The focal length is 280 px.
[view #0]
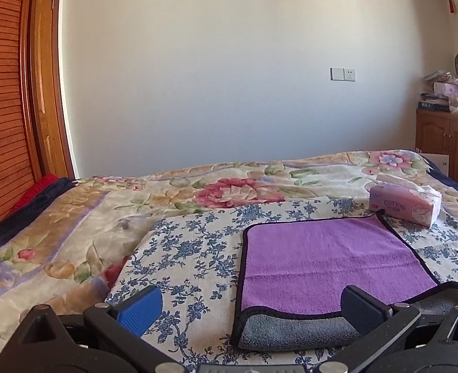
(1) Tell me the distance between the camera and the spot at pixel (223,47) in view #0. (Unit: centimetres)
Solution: 159.0 centimeters
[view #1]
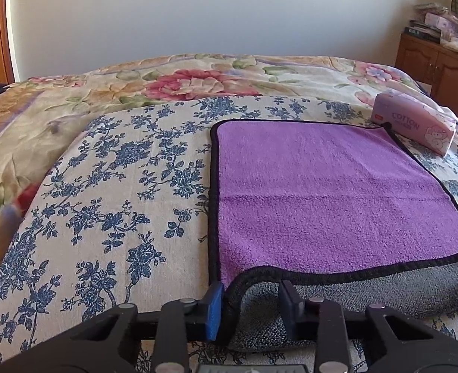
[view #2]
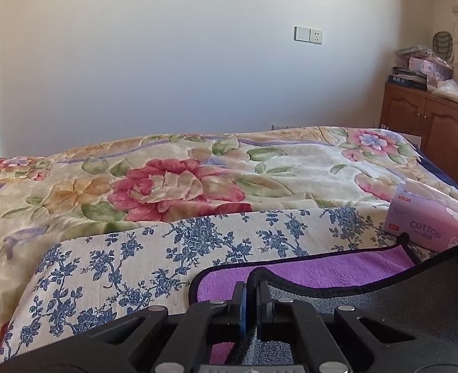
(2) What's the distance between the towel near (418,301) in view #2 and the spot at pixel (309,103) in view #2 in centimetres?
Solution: 150.7 centimeters
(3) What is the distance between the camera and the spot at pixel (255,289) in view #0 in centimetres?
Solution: 34.8 centimeters
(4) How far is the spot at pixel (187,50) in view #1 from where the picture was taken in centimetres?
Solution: 144.2 centimeters
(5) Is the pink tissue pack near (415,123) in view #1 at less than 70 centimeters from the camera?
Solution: yes
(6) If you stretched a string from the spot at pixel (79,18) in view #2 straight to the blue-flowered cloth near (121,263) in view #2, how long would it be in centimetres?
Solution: 143.6 centimeters
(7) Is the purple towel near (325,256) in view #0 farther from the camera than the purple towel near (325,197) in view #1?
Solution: yes
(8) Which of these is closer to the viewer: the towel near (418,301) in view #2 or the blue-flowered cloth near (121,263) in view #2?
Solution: the towel
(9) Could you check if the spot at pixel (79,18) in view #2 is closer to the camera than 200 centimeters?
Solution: yes
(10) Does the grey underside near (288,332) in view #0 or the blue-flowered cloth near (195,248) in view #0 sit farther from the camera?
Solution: the blue-flowered cloth
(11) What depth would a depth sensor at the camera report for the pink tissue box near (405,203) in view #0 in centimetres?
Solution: 48.6 centimeters
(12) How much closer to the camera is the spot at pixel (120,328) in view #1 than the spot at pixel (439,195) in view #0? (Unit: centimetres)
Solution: 40.0 centimeters
